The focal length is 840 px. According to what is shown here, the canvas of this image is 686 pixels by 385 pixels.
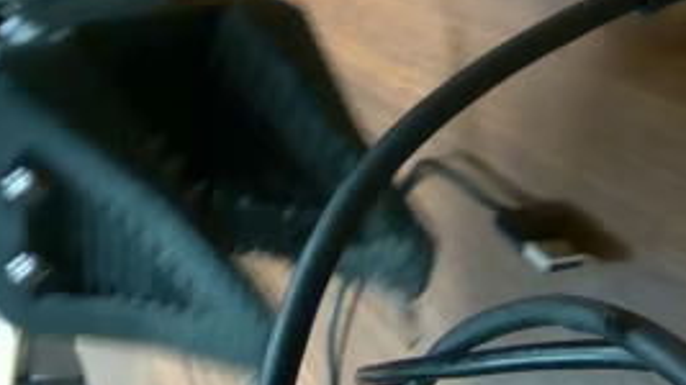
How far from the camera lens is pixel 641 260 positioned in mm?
225

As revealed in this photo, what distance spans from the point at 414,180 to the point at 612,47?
10.2 centimetres

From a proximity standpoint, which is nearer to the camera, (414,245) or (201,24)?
(414,245)

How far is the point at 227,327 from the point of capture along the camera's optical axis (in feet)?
0.484

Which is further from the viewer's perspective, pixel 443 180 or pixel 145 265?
pixel 443 180

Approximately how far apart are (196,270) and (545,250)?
130 millimetres

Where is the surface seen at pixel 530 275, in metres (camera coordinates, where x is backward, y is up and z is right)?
(-0.260, -0.025, 0.056)

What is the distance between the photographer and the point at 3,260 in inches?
6.75

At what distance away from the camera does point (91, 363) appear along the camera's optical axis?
2.625ft

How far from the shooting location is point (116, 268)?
16.8cm

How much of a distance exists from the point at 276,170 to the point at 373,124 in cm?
15.1

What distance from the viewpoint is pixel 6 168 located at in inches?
6.36

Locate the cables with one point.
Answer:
[319, 245]

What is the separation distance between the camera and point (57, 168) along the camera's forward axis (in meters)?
0.159

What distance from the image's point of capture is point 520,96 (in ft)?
0.883

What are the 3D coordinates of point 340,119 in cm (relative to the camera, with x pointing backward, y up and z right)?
(-18.4, 1.6, -0.1)

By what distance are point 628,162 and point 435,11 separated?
11.0 cm
